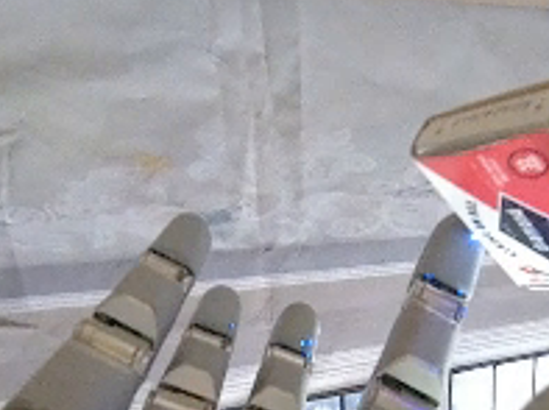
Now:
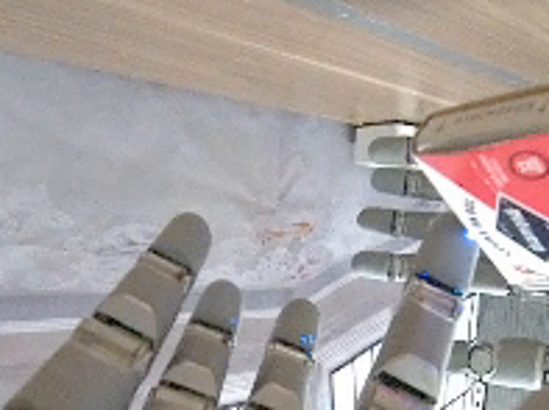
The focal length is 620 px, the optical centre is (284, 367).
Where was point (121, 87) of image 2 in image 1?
[420, 12]
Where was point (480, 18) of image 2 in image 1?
out of view
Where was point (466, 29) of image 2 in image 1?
out of view
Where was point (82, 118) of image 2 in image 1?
[382, 51]
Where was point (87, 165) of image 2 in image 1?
[387, 102]
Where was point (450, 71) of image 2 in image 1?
out of view
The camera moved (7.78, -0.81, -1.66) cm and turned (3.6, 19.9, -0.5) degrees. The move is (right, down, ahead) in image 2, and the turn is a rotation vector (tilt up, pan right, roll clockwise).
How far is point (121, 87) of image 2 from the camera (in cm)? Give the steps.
In image 1: (420, 12)
Lens distortion: small, but non-square pixels can throw off triangulation
Depth by eye: about 56.9 cm
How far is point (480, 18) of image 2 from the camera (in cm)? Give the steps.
In image 1: out of view, so can't triangulate
Depth by eye: about 39.0 cm
